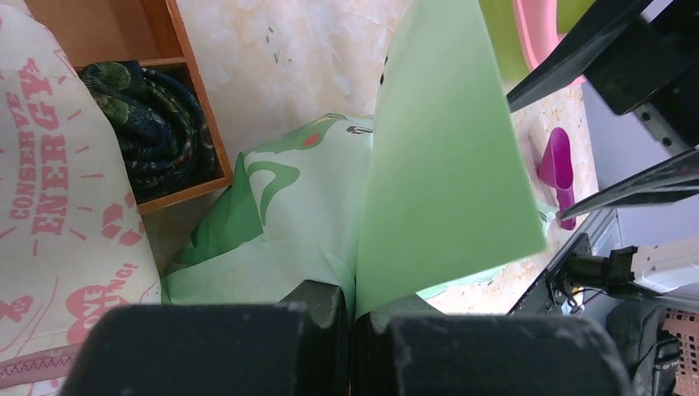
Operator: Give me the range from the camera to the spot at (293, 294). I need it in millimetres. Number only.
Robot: 85
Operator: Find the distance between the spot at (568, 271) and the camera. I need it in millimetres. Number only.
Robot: 693
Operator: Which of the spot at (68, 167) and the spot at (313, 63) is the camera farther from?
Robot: spot at (313, 63)
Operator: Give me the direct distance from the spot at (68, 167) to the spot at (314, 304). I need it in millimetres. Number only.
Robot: 140
